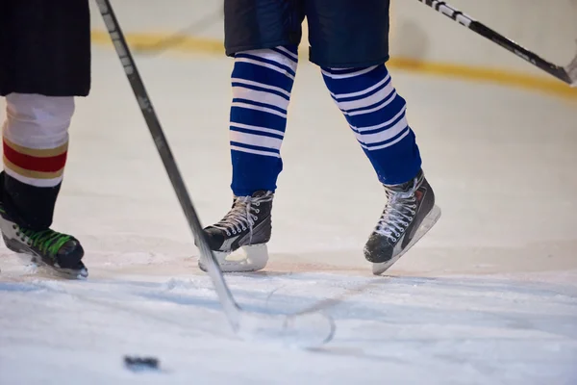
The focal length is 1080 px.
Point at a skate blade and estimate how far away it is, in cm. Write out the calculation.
Location: (414, 240)
Opposite edges: (374, 274), (439, 211)
Size in pixels = sqrt((439 - 374)**2 + (274 - 211)**2) = 91 px
Real size ~ 25.8 cm
Distance = focal length * real size / size in pixels = 1080 * 25.8 / 91 = 306.2 cm
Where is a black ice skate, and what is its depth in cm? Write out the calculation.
Location: (401, 222)
Opposite edges: (373, 272), (426, 180)
Size in pixels = sqrt((426 - 373)**2 + (272 - 180)**2) = 106 px
Real size ~ 29.3 cm
Distance = focal length * real size / size in pixels = 1080 * 29.3 / 106 = 298.5 cm
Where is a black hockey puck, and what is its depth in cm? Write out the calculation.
Location: (140, 363)
Opposite edges: (124, 362), (158, 364)
Size in pixels = sqrt((158 - 124)**2 + (364 - 362)**2) = 34 px
Real size ~ 6.8 cm
Distance = focal length * real size / size in pixels = 1080 * 6.8 / 34 = 216.0 cm
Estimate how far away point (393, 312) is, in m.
2.50
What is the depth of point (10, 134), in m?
2.75
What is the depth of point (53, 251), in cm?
272.1
